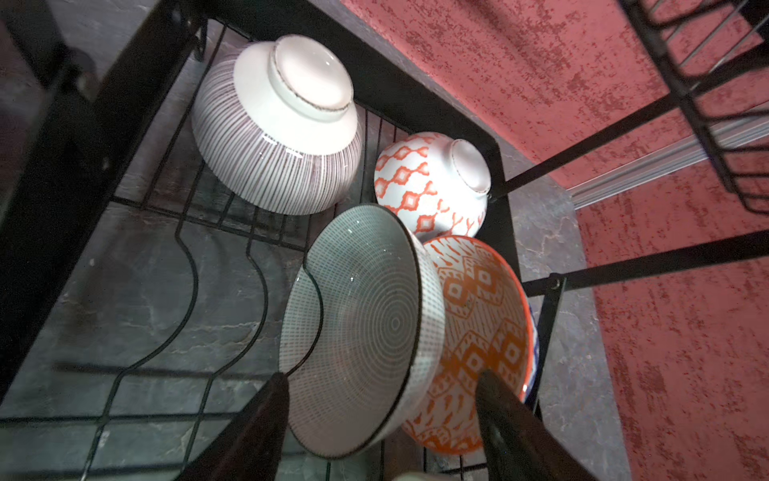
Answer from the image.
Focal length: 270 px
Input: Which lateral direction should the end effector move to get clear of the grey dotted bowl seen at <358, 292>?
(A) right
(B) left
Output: A
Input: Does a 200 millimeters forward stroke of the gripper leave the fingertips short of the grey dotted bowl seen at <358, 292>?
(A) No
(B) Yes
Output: A
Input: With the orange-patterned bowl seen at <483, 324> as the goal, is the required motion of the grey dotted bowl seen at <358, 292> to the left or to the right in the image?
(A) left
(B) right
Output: B
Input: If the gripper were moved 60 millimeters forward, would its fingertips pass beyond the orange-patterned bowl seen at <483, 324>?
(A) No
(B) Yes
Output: A
